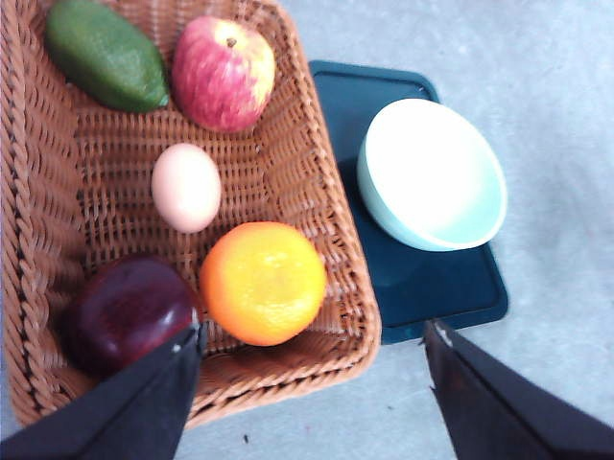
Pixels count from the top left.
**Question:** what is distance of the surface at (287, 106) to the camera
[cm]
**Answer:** 33.7cm.

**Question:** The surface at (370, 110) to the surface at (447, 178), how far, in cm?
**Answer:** 10.2cm.

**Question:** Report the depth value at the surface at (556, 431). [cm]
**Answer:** 7.4cm.

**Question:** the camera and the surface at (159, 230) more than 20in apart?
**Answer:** No.

